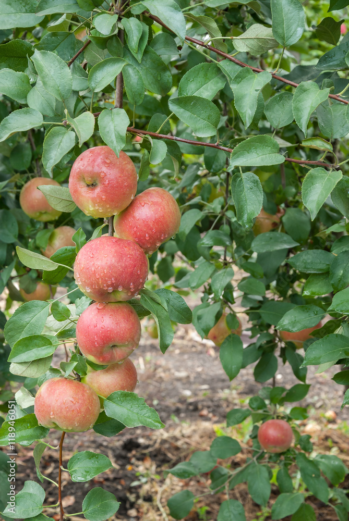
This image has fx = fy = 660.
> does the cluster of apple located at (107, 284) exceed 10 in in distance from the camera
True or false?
true
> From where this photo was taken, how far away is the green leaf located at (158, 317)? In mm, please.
675 mm.
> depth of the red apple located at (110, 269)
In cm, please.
Its depth is about 63.7 cm.
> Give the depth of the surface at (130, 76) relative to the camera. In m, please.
Close to 0.691 m.
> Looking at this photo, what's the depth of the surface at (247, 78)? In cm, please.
It's 69.4 cm away.
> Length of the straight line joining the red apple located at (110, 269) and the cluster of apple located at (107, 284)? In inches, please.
I'd say 0.7 in.
